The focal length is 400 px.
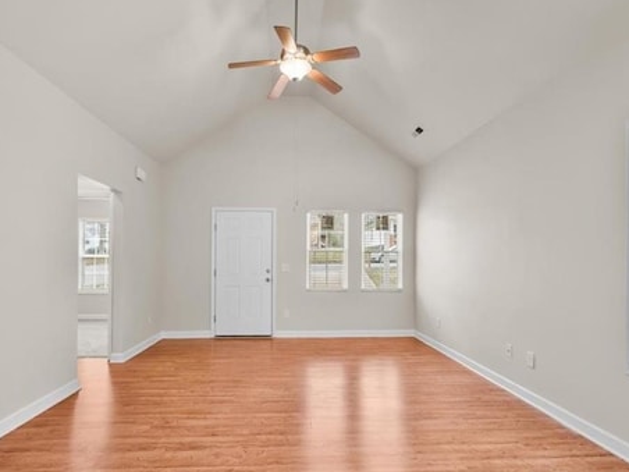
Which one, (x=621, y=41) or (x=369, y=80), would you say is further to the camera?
(x=369, y=80)

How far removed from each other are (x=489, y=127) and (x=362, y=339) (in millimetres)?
3397

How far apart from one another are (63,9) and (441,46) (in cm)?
293

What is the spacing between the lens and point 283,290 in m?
6.21

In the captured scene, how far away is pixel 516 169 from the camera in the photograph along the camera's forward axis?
3.73m

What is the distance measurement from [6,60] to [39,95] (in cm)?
38

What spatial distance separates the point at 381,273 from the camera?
6.38 m

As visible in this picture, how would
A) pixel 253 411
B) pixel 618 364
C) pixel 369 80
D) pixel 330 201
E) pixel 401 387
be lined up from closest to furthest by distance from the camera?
pixel 618 364, pixel 253 411, pixel 401 387, pixel 369 80, pixel 330 201

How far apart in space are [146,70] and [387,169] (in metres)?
3.85

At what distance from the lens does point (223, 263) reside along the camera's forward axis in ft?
20.2

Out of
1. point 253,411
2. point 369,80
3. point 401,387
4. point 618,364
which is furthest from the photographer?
point 369,80

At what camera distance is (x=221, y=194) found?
6.19 m

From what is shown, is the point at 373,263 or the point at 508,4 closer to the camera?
the point at 508,4

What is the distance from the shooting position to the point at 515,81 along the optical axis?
3524mm

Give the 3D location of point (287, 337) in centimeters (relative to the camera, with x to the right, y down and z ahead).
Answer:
(-43, 158, 610)

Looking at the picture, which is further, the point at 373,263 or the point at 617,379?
the point at 373,263

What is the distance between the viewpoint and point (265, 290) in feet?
20.3

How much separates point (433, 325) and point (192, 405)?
3580 millimetres

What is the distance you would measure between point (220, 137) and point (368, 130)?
2.26 meters

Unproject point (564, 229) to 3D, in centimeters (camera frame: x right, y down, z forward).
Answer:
(187, -4, 309)

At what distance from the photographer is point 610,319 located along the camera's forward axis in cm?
264

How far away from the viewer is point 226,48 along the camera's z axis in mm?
4280

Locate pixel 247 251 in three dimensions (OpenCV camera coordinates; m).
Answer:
(-1.06, 0.25, 6.20)
